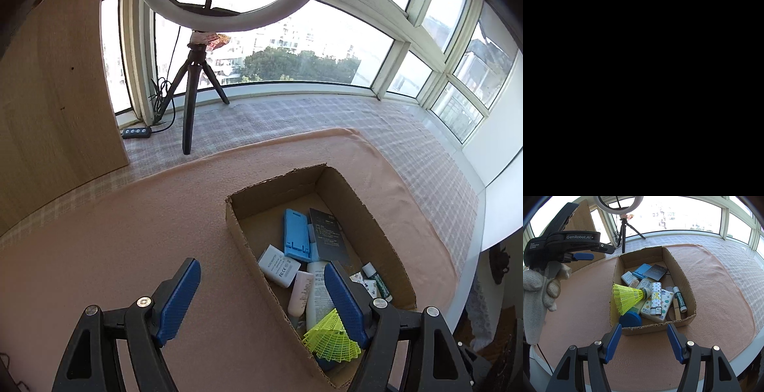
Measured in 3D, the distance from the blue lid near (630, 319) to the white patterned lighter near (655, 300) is 6.5 centimeters.
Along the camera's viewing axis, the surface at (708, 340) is 16.5 centimeters out.
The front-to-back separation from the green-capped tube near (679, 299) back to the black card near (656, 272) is 5.7 centimeters.
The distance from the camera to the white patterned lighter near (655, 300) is 19.3 centimeters.
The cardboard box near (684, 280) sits 19.7 centimeters from the camera.
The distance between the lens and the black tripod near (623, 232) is 37.5 centimeters.
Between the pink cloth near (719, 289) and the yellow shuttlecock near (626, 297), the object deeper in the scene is the pink cloth.
